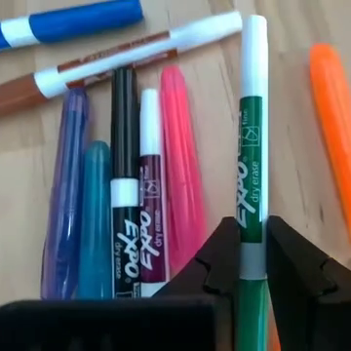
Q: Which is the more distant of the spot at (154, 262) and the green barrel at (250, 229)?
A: spot at (154, 262)
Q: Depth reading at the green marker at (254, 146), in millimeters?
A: 93
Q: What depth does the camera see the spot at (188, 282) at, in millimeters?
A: 63
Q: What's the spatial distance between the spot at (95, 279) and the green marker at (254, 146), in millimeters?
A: 78
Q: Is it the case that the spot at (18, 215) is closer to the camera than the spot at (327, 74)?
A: No
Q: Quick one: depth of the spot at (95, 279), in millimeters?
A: 124
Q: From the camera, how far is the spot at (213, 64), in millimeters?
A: 139
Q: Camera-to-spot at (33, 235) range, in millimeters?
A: 141
